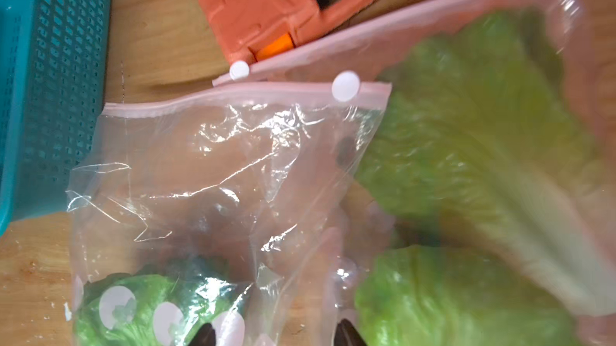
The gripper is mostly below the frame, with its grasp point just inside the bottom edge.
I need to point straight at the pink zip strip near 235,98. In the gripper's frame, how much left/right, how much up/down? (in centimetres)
4 left, 6 up
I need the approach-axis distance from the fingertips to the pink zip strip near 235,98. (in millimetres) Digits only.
152
